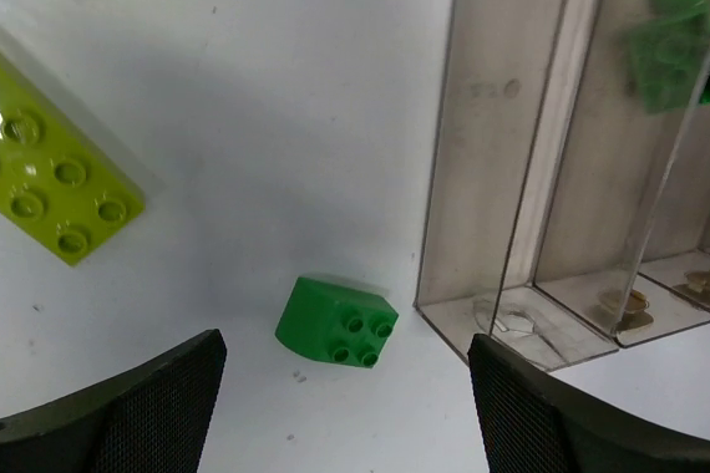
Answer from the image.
If you covered the left half of this photo with your hand, would most of the green brick located at (34, 166) still be visible?

No

Which direction, left or right, would a camera pan that heads toward the green brick located at (34, 166)?

Left

